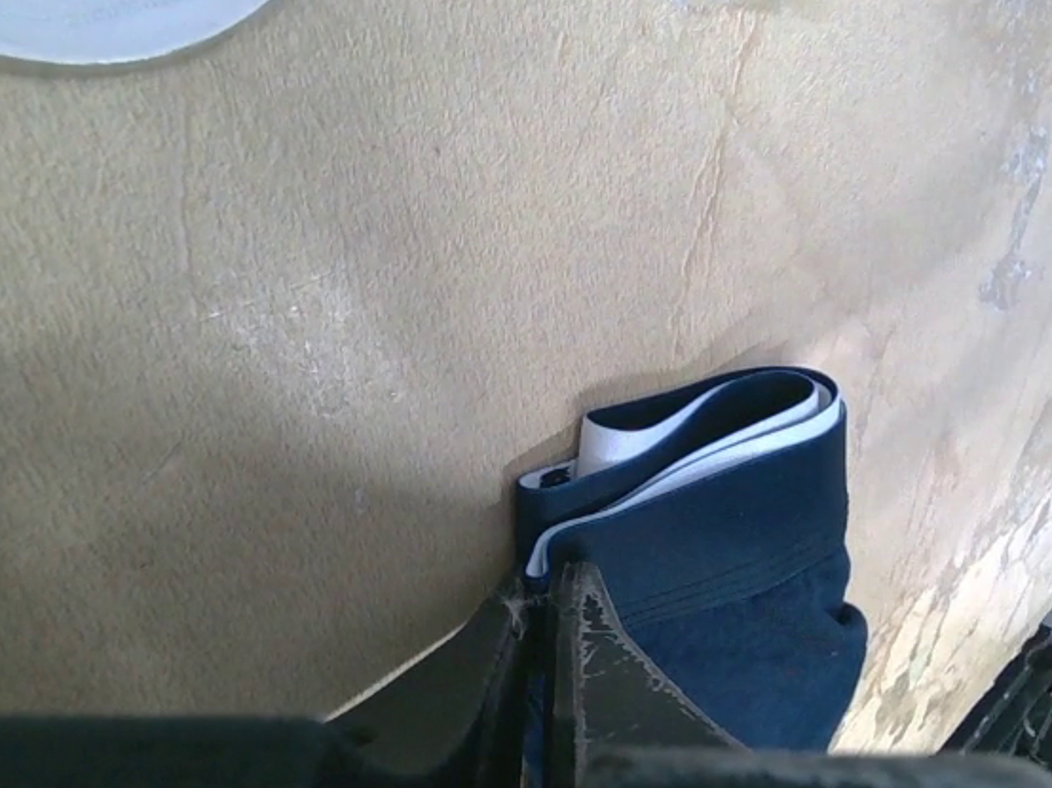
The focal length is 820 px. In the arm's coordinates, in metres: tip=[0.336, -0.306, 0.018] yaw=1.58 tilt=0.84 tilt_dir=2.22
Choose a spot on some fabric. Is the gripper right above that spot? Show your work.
Fabric: pixel (692, 502)
Going straight down, the gripper lands at: (528, 564)
Offset right in the image ≈ 0.028 m
Offset up in the image ≈ 0.010 m
Image right, in the arm's axes = (cos(yaw), sin(yaw)) = (cos(1.58), sin(1.58)) = (-0.009, 1.000)
Image up, in the arm's axes = (-sin(yaw), cos(yaw)) = (-1.000, -0.009)
Move = offset right × image right + offset up × image up = 0.028 × (-0.009, 1.000) + 0.010 × (-1.000, -0.009) = (-0.010, 0.028) m
New position = tip + move = (0.336, -0.306) + (-0.010, 0.028) = (0.326, -0.278) m
Distance to move = √((-0.010)² + 0.028²) = 0.030 m
Lined up (within 0.02 m)? 0.030 ≥ 0.02, so no
